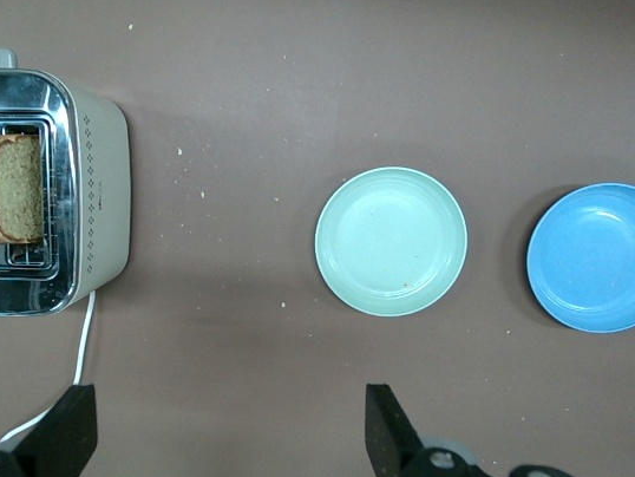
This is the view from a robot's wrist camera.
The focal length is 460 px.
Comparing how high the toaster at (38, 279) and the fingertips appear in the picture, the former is higher.
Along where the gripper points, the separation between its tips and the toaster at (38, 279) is 29.2 cm.
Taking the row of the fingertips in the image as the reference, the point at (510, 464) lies below it.
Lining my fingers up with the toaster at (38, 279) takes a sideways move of 21.4 cm left.
